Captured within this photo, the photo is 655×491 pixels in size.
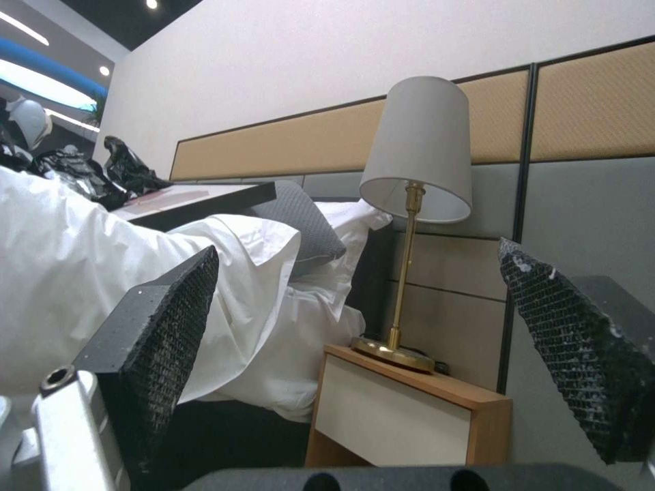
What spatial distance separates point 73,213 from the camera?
0.47 metres

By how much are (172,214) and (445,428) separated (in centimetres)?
64.6

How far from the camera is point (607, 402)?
77 mm

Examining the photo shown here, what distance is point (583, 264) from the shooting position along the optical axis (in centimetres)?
73.4

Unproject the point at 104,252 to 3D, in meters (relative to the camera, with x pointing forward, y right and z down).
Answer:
(0.482, -0.327, 0.007)

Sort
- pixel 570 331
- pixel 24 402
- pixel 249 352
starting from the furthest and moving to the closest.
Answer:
pixel 249 352 → pixel 24 402 → pixel 570 331

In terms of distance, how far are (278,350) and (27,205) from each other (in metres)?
0.50

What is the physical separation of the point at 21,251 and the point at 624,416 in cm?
56.1

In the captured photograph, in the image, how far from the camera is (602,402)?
3.08 inches

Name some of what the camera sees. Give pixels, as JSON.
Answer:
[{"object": "lamp", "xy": [417, 157]}, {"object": "nightstand", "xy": [409, 409]}]

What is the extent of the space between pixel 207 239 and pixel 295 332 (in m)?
0.29

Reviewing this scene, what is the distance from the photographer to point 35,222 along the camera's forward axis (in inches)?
16.93

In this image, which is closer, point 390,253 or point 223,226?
point 223,226

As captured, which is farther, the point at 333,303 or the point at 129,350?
the point at 333,303

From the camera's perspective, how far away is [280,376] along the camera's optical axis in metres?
0.79

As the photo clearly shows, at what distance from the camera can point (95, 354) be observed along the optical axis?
0.08 meters

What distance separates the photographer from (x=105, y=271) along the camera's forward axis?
0.48 metres

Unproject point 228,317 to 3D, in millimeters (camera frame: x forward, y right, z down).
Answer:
(587, -176, 95)
